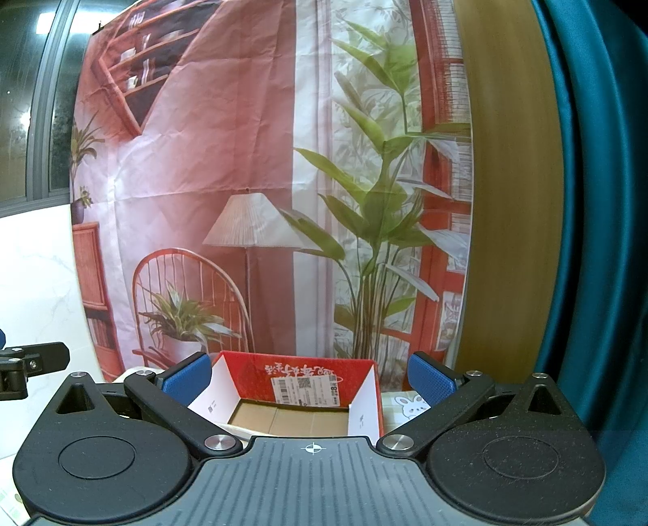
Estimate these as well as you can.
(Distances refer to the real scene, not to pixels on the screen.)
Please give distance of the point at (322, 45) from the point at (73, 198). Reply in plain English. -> ~95.3 cm
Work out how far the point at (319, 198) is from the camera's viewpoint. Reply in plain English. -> It's roughly 63.4 cm from the lens.
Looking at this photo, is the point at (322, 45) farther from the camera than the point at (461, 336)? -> no
